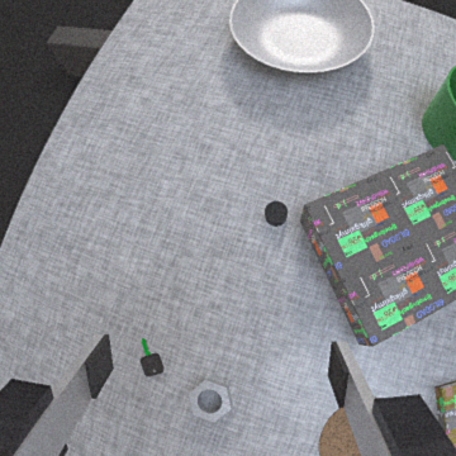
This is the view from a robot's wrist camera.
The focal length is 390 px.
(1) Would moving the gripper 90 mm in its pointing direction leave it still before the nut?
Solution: Yes.
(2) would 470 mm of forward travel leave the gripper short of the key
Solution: No.
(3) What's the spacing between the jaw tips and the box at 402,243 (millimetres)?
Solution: 260
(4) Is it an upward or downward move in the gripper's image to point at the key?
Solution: down
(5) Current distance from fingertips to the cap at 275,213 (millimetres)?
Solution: 277
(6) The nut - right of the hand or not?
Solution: No.
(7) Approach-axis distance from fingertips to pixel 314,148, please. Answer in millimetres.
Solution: 320
